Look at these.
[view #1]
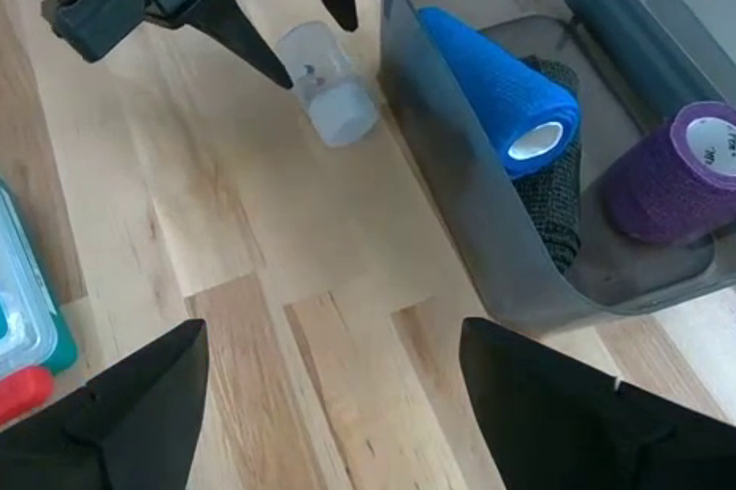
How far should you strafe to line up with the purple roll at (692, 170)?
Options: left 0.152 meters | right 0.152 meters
right 0.152 meters

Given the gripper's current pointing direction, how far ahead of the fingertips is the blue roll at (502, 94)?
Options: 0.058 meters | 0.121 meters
0.121 meters

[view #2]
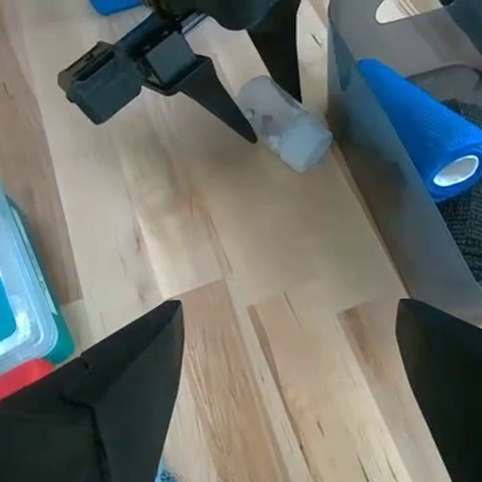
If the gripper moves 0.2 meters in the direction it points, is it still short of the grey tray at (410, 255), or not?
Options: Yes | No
No

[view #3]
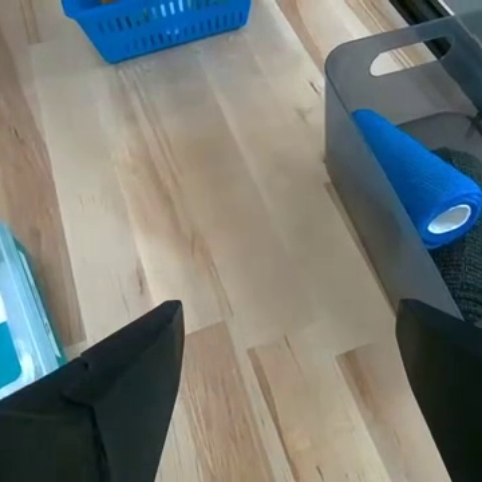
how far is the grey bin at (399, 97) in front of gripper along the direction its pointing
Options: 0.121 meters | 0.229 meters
0.229 meters

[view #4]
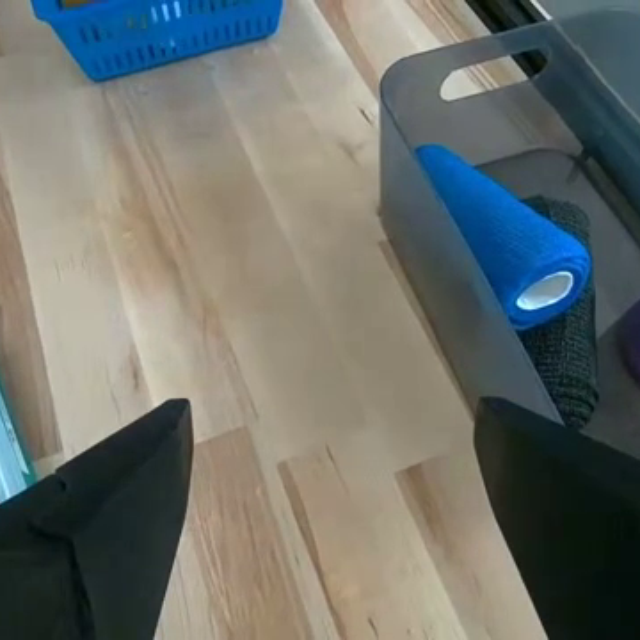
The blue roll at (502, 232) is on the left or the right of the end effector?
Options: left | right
right

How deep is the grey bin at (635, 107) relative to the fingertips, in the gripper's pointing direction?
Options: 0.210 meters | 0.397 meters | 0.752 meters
0.210 meters

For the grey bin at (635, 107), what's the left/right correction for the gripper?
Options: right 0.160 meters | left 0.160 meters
right 0.160 meters

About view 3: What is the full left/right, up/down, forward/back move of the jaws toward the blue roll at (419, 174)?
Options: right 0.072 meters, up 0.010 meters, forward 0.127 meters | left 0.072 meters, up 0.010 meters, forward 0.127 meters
right 0.072 meters, up 0.010 meters, forward 0.127 meters

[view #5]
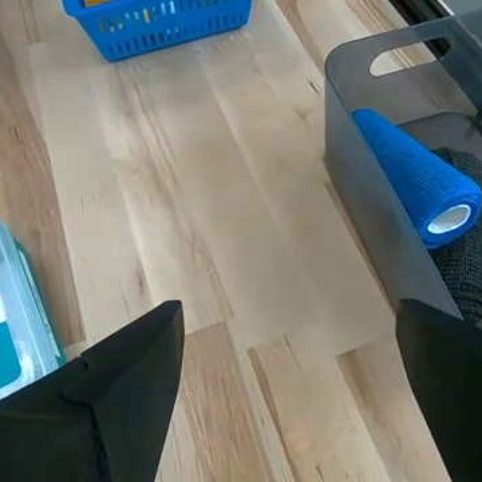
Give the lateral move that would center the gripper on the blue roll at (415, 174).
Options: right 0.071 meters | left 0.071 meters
right 0.071 meters

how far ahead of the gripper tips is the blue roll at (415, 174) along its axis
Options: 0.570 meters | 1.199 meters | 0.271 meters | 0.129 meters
0.129 meters

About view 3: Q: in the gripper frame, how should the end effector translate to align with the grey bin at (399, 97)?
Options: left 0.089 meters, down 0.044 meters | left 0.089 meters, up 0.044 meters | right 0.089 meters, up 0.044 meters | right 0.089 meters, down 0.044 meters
right 0.089 meters, up 0.044 meters

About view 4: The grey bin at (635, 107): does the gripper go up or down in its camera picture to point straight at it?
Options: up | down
up

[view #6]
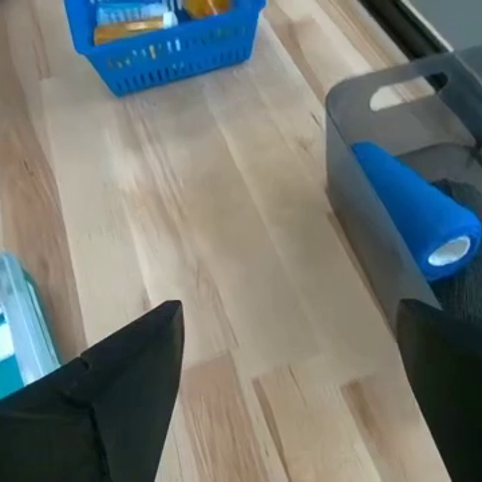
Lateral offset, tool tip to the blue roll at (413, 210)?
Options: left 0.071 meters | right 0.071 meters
right 0.071 meters

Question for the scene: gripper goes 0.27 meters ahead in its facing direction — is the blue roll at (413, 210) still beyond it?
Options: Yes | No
No

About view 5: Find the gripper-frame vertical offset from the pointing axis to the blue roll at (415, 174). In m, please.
up 0.010 meters

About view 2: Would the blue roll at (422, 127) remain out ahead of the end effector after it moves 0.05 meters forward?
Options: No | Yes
Yes

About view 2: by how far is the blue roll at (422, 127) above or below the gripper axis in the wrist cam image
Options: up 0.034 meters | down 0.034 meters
up 0.034 meters

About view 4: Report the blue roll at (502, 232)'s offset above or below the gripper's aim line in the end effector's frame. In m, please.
up 0.010 meters

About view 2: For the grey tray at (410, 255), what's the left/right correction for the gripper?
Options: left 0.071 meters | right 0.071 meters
right 0.071 meters

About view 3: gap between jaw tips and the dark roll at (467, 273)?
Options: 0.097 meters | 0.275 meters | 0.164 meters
0.164 meters

